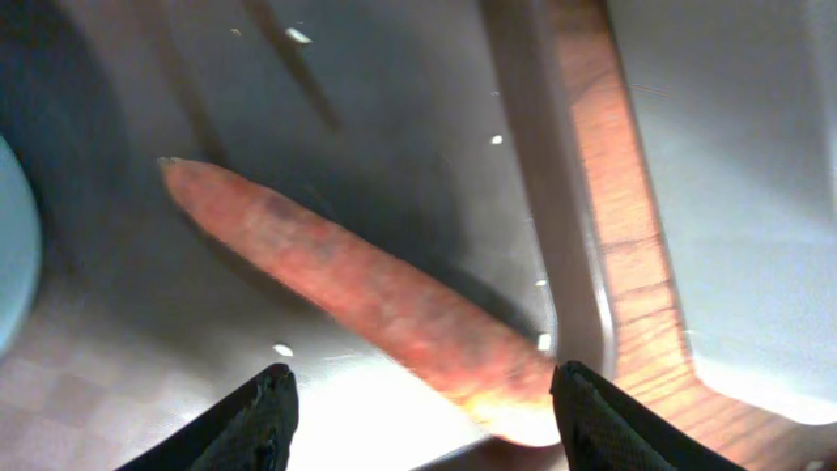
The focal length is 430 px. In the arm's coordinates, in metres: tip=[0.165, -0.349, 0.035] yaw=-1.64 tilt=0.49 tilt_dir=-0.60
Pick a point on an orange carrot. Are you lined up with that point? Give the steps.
Orange carrot: pixel (461, 351)
Where the gripper would land: (392, 348)
Error right in the image ≈ 0.019 m
Error up in the image ≈ -0.001 m
Image right, in the arm's axes = (cos(yaw), sin(yaw)) = (cos(-1.64), sin(-1.64)) = (-0.069, -0.998)
Image up, in the arm's axes = (-sin(yaw), cos(yaw)) = (0.998, -0.069)
Move = error right × image right + error up × image up = 0.019 × (-0.069, -0.998) + (-0.001) × (0.998, -0.069) = (-0.002, -0.019) m
Goal = tip + move = (0.165, -0.349) + (-0.002, -0.019) = (0.163, -0.368) m
Length of the move = √((-0.002)² + (-0.019)²) = 0.019 m
Lined up (within 0.02 m)? 0.019 < 0.02, so yes
